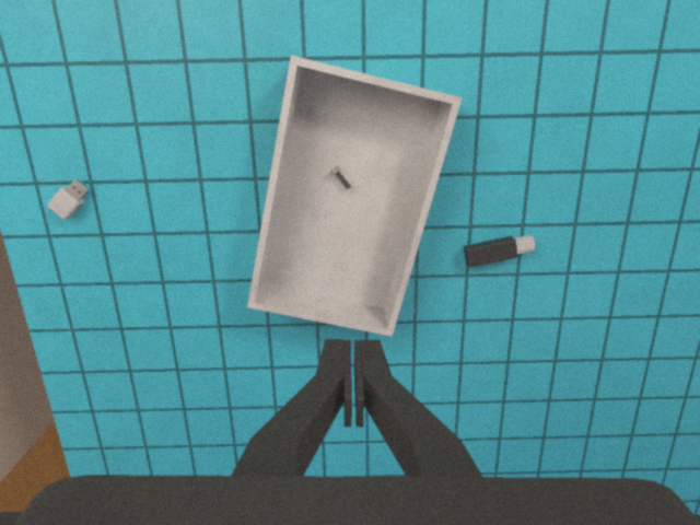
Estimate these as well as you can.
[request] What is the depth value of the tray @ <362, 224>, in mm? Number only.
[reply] 396
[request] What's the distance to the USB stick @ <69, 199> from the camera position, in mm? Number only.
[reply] 378
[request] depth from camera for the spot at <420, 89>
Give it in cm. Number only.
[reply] 32.3
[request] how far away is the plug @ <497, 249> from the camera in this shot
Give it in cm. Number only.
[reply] 39.5
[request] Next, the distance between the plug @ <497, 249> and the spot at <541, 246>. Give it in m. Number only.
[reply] 0.044
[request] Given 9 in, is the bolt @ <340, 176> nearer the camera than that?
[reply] no
